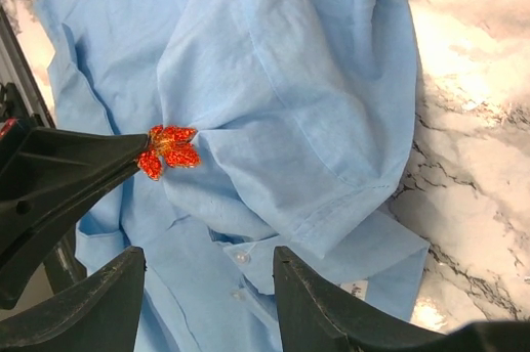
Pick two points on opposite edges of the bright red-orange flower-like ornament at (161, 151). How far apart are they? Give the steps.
Real size: about 3.3 cm
Endpoints: (140, 155), (193, 147)
Size in the image = sqrt((193 - 140)^2 + (155 - 147)^2) = 54 px
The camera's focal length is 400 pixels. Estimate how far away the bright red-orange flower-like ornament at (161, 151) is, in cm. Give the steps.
Distance from the camera = focal length * real size / size in the image = 400 * 3.3 / 54 = 24.4 cm
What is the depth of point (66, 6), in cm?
53.9
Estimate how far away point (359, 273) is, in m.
0.27
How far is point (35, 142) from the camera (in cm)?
25.9
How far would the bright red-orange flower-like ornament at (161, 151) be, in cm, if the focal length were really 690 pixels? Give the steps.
Distance from the camera = focal length * real size / size in the image = 690 * 3.3 / 54 = 42.2 cm
